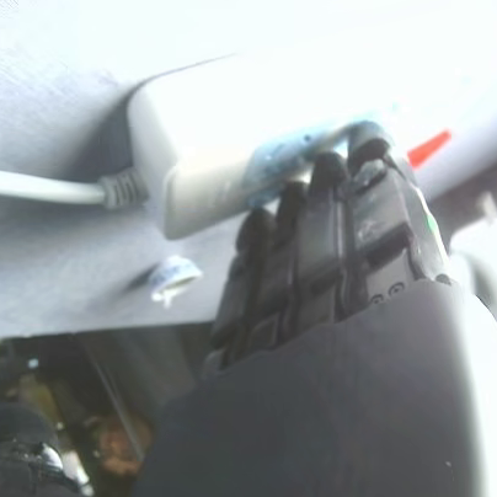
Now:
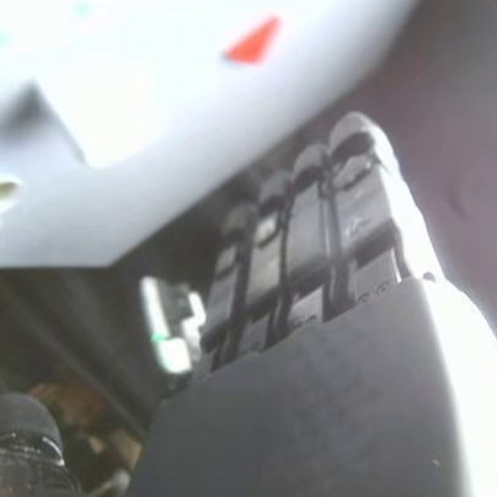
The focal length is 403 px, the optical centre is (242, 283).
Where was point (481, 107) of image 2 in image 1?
out of view
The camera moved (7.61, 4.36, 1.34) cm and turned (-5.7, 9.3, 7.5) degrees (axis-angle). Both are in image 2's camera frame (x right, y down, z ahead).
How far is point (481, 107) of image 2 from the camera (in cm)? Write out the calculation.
Same point in image 1: out of view, so can't triangulate
Depth by eye ≈ 68.4 cm
